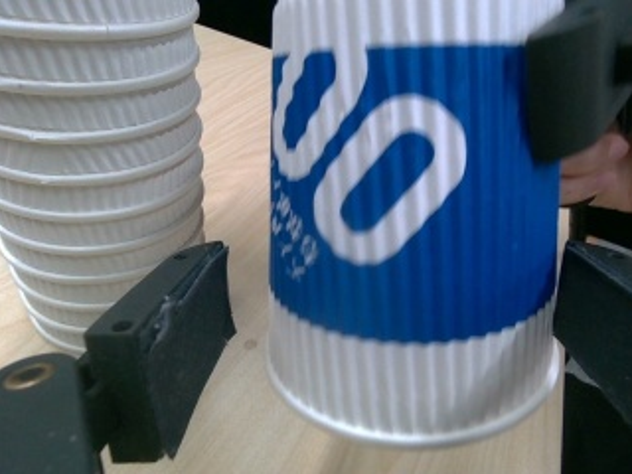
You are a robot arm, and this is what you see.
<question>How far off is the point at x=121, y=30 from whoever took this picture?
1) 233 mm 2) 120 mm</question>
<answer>2</answer>
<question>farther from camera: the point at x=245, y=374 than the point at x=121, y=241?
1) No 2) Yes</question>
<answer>2</answer>
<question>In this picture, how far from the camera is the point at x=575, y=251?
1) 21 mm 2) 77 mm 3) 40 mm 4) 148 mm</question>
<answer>2</answer>
